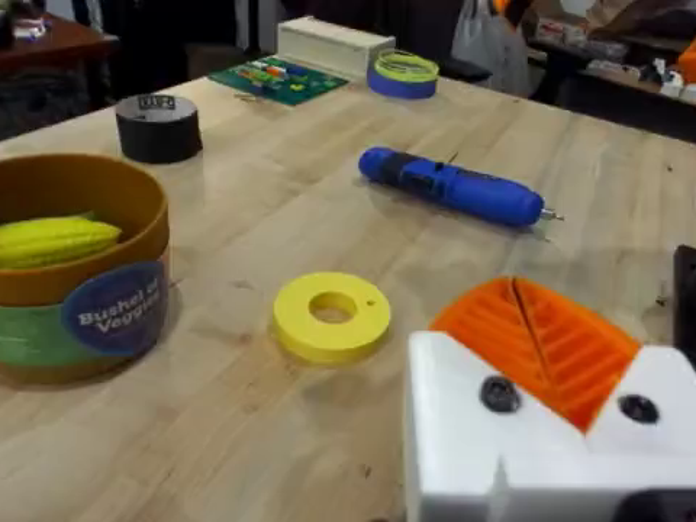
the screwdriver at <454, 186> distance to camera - 55.1 cm.
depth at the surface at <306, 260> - 47.5 cm.
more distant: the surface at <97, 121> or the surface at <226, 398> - The surface at <97, 121>.
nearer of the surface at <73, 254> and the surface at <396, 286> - The surface at <73, 254>.
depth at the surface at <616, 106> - 165.4 cm.
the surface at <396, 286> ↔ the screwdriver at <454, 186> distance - 15.5 cm.
